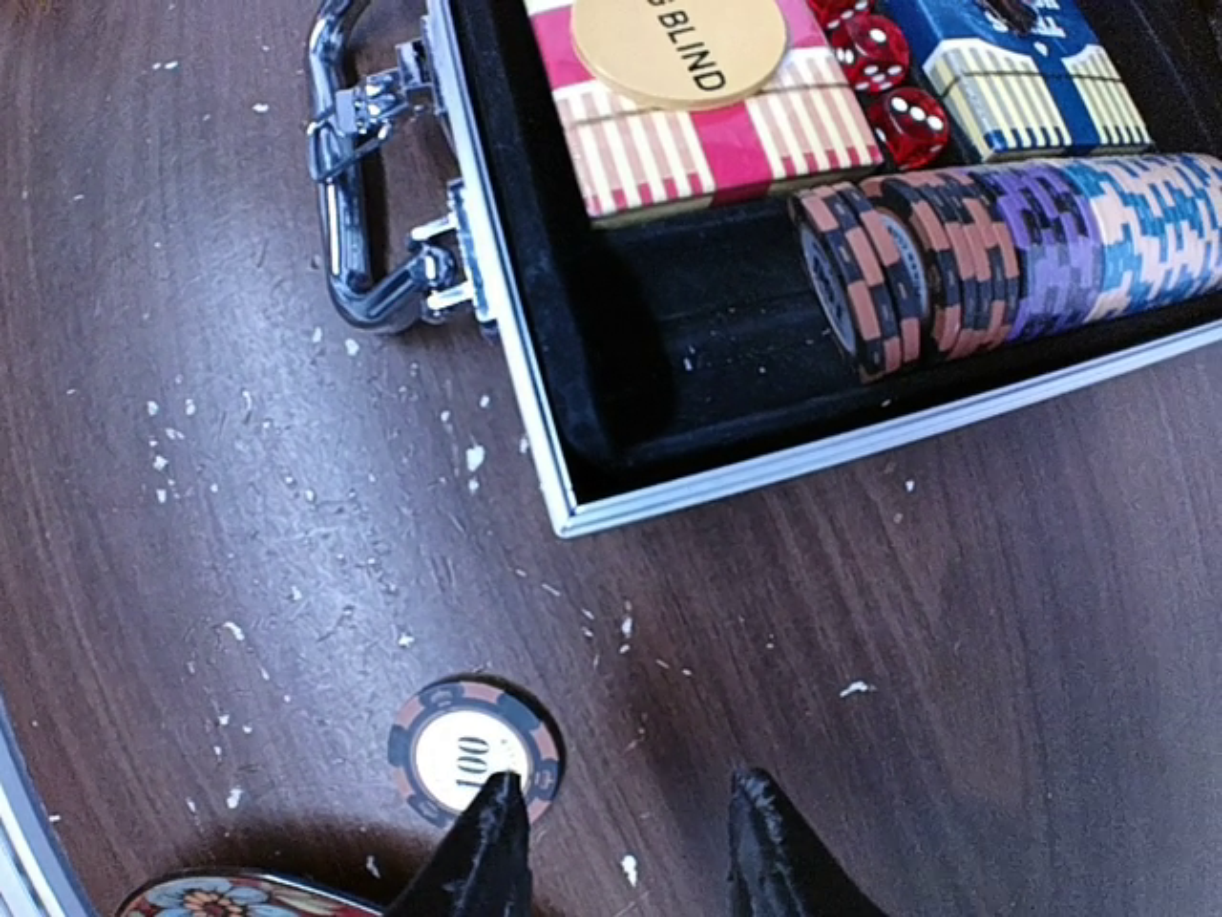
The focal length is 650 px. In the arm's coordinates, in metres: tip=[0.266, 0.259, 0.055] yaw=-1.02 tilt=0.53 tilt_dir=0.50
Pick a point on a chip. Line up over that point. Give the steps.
Chip: at (464, 730)
Where the gripper would land: (623, 722)
Error right in the image ~ -0.036 m
Error up in the image ~ -0.001 m
Image right, in the arm's axes = (cos(yaw), sin(yaw)) = (cos(-1.02), sin(-1.02)) = (0.523, -0.852)
Image up, in the arm's axes = (-sin(yaw), cos(yaw)) = (0.852, 0.523)
Move = error right * image right + error up * image up = -0.036 * (0.523, -0.852) + (-0.001) * (0.852, 0.523) = (-0.020, 0.030) m
New position = tip + move = (0.266, 0.259) + (-0.020, 0.030) = (0.246, 0.289) m
Distance to move = sqrt((-0.020)**2 + 0.030**2) = 0.036 m
Lined up to begin with (within 0.02 m)? 0.036 >= 0.02, so no
